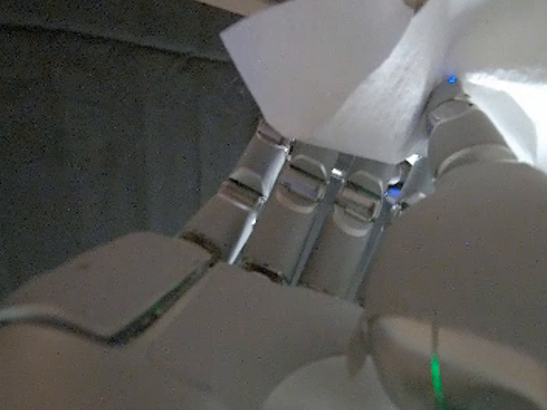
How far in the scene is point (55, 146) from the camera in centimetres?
61.0

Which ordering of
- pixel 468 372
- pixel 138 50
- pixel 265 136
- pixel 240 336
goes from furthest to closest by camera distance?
pixel 138 50, pixel 265 136, pixel 240 336, pixel 468 372

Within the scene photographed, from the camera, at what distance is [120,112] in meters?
0.615

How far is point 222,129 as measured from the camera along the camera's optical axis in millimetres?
653

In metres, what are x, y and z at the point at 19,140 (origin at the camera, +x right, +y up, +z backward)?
(-0.365, 0.089, -0.600)

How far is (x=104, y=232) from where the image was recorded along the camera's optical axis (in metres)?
0.662

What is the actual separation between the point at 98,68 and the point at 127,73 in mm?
38

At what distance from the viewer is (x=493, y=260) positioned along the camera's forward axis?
4.7 centimetres

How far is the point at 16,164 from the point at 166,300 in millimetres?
651

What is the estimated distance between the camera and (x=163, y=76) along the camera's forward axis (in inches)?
24.05

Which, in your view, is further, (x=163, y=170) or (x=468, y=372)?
(x=163, y=170)

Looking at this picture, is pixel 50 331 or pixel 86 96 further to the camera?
pixel 86 96

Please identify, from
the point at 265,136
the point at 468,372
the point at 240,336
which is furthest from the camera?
the point at 265,136

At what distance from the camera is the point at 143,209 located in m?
0.665

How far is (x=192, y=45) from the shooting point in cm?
60.5

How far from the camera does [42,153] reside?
611 millimetres

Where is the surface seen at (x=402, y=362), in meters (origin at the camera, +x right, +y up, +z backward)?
(0.019, -0.021, -0.047)

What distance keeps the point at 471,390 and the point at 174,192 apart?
657 millimetres

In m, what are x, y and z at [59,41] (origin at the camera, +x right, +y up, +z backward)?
(-0.298, 0.218, -0.572)

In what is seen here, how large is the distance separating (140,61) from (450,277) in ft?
2.080

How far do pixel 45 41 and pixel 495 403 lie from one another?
675mm

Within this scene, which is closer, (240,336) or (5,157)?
(240,336)

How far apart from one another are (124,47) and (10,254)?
356 mm
